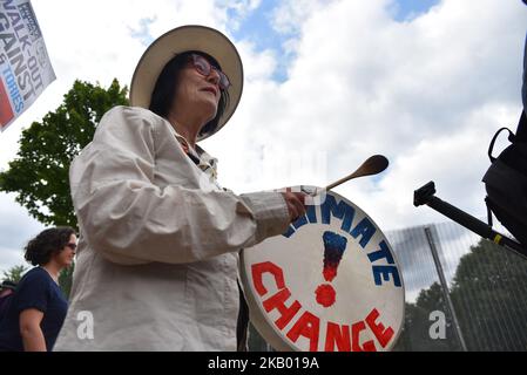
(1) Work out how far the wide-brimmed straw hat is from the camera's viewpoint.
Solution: 1.78 metres from the camera.
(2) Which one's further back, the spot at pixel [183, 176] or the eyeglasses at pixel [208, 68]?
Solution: The eyeglasses at pixel [208, 68] is the farther one.
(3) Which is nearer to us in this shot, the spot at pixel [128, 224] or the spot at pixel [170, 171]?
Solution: Looks like the spot at pixel [128, 224].
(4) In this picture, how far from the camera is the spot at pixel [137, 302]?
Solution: It's 1.09 metres away.
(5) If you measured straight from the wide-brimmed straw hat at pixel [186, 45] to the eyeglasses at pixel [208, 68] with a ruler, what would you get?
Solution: About 0.15 metres apart.
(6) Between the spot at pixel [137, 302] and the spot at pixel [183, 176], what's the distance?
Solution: They're about 0.29 metres apart.
